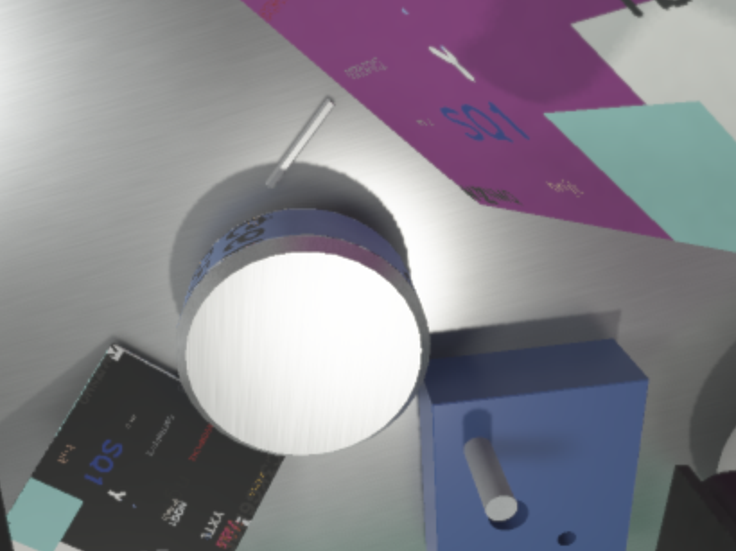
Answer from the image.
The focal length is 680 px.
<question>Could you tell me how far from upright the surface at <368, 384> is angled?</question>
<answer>90°</answer>
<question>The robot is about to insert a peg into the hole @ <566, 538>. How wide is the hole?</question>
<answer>0.3 inches</answer>
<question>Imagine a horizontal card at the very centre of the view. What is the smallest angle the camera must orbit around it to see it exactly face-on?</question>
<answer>25°</answer>
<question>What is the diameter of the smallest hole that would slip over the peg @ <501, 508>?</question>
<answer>0.4 inches</answer>
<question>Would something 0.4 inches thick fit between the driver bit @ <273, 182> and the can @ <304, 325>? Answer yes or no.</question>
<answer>no</answer>
